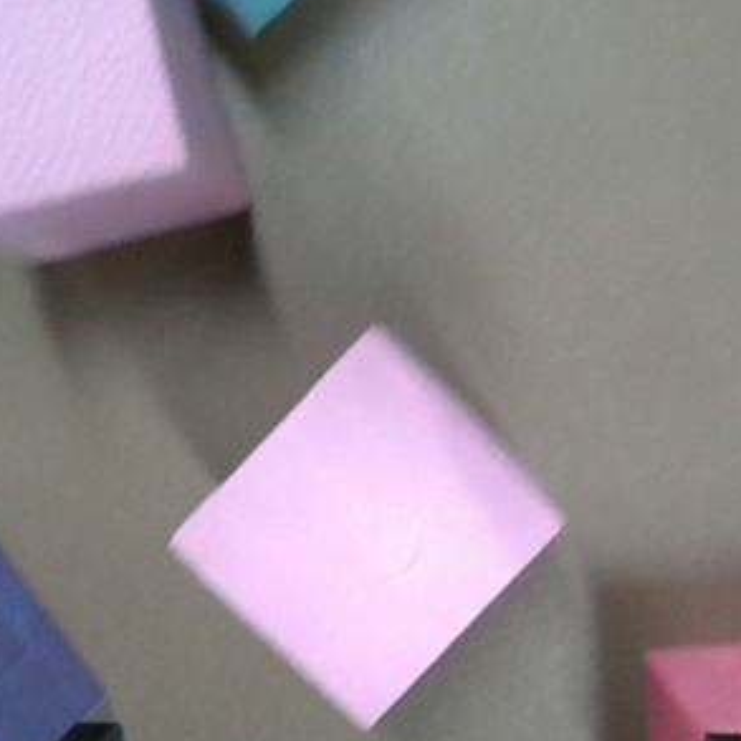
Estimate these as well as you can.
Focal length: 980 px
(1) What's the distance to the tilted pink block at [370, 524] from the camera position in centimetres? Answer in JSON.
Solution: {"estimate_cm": 21.0}
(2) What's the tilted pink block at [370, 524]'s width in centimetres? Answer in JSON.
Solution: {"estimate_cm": 6.6}
